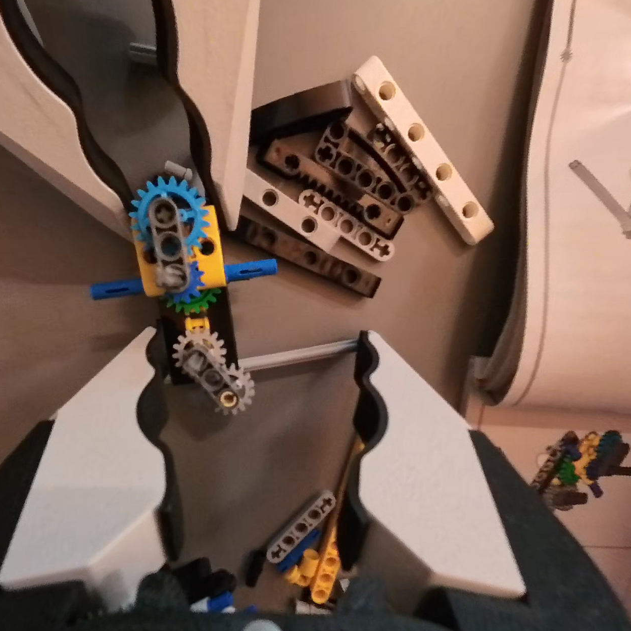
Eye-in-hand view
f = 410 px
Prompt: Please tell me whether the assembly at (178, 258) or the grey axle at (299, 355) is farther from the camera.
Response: grey axle

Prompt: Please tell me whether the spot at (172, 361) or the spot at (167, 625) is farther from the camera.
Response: spot at (172, 361)

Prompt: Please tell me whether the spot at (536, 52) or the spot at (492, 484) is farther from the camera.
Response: spot at (536, 52)

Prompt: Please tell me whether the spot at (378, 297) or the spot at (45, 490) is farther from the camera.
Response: spot at (378, 297)

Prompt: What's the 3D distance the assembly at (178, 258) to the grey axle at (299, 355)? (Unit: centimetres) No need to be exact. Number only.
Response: 6

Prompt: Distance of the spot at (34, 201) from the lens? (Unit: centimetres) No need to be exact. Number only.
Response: 14

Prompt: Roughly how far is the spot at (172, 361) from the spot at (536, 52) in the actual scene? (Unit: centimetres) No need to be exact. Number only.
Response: 16

